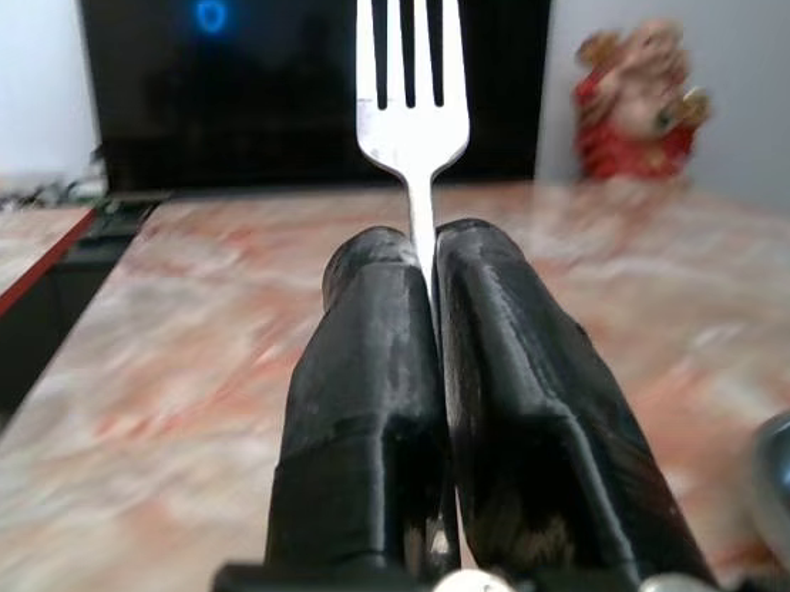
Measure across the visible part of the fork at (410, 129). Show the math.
Real size ≈ 2.3 cm
Edge pixels: (357, 129), (469, 129)
Size in pixels = 469 - 357 = 112 px
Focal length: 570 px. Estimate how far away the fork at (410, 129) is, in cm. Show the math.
Depth = focal length × real size / size in pixels = 570 × 2.3 / 112 = 11.7 cm
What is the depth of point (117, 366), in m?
0.441
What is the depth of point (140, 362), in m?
0.447
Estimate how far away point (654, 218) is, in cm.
82.7
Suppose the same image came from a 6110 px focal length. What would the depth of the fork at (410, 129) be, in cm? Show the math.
Depth = focal length × real size / size in pixels = 6110 × 2.3 / 112 = 125.5 cm
